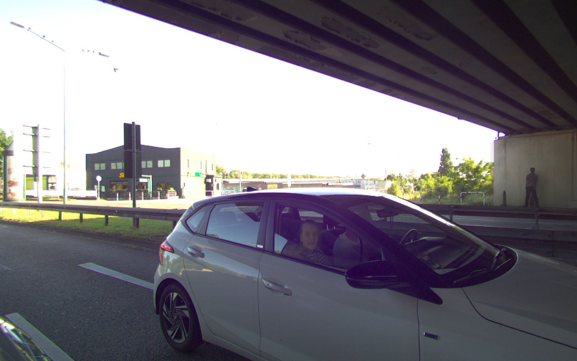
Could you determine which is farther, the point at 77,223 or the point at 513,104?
the point at 513,104

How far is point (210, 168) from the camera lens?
56.9 m

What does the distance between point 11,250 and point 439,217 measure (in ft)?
32.4

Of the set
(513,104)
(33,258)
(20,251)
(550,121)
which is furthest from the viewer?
(550,121)

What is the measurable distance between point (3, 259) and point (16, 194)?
2487cm

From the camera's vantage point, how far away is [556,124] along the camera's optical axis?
20277 millimetres

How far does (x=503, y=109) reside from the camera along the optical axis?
15.7 meters

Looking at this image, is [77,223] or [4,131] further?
[4,131]

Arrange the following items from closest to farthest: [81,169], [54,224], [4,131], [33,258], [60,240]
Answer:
[33,258] < [60,240] < [54,224] < [4,131] < [81,169]

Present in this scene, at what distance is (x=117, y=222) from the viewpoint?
1297cm

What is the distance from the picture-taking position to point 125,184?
52.0 metres

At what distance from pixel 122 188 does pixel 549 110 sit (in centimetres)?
5212

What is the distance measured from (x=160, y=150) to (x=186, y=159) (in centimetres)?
406

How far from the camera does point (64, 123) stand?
19.0 m

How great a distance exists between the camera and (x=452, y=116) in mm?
16574

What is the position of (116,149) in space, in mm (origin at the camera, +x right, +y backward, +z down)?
(-26941, -50702, -4717)

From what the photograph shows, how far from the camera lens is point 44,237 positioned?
10256 millimetres

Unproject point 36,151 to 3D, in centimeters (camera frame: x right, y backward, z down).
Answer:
(-1624, -2075, -183)

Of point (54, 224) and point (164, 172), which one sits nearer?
point (54, 224)

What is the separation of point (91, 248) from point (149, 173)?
43771 mm

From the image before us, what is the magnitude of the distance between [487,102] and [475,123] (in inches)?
187

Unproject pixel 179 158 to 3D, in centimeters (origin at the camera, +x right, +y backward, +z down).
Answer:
(-1605, -4774, -320)

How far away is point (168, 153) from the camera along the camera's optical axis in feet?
158
